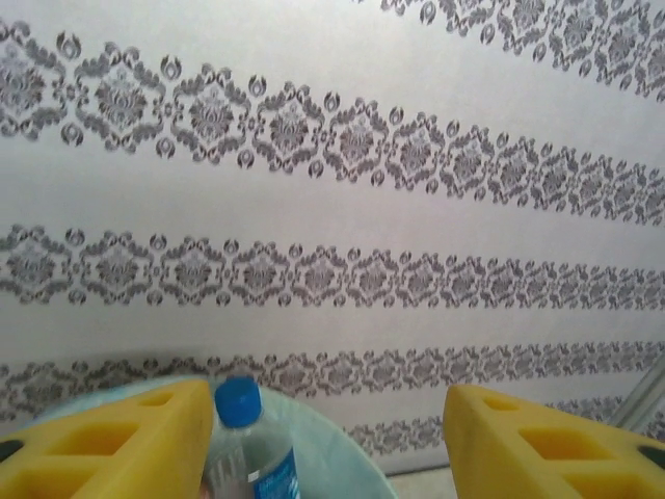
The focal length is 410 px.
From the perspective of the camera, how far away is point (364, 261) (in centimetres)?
41.2

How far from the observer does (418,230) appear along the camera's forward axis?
0.413 meters

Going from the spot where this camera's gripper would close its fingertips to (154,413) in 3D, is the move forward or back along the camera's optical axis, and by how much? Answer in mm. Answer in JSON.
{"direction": "back", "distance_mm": 20}

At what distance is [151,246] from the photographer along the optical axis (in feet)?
1.098

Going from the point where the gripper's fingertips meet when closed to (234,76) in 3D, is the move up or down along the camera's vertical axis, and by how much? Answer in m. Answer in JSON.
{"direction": "up", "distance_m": 0.160}

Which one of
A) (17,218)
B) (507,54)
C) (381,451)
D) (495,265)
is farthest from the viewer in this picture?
(381,451)

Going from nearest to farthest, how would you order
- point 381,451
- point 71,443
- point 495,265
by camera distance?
1. point 71,443
2. point 495,265
3. point 381,451

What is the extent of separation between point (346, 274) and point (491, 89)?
216mm

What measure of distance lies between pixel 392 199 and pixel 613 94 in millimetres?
250

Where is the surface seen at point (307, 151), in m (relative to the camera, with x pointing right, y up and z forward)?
(-0.015, 0.083, 0.336)

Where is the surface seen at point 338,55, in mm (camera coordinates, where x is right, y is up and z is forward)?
(10, 148, 306)

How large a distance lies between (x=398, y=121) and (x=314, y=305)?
19.5 cm

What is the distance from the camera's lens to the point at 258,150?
32.3cm

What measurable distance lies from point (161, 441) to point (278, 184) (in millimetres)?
290

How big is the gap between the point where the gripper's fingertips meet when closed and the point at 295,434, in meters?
0.244

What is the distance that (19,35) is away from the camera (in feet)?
0.797

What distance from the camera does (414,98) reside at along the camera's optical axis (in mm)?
342

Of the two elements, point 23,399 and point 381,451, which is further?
point 381,451

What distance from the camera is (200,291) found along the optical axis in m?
0.370

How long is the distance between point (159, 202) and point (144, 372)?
7.08 inches

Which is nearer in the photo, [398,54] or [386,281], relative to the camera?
[398,54]

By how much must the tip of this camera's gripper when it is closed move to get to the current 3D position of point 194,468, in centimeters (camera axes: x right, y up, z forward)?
(-2.8, -1.0, -1.0)

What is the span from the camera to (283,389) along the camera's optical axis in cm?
46.9

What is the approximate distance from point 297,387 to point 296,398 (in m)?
0.019

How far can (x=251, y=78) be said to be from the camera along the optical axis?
29.5 centimetres

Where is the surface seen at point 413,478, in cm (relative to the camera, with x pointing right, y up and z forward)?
(13.3, -34.4, 61.8)
